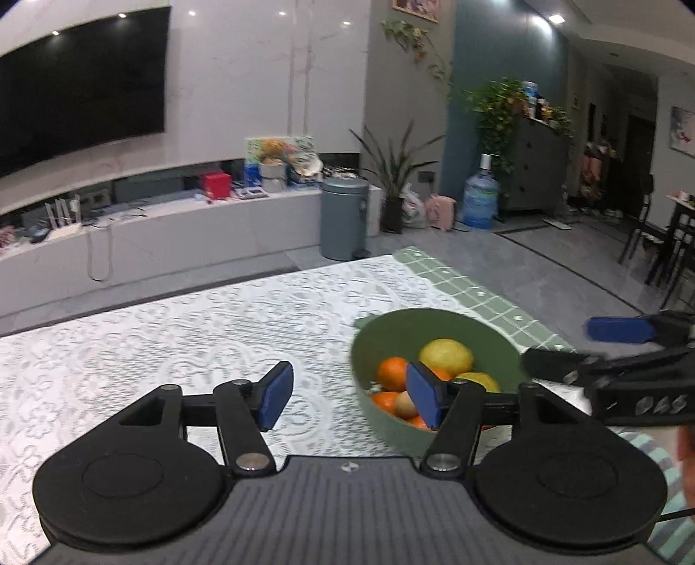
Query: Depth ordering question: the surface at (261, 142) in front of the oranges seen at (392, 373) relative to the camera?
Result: No.
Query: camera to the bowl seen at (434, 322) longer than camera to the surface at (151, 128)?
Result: No.
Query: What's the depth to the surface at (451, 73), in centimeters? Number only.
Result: 197.5
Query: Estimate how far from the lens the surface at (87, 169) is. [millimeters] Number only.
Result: 1180
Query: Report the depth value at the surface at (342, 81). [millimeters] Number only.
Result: 1693
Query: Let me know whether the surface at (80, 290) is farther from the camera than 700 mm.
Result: Yes.
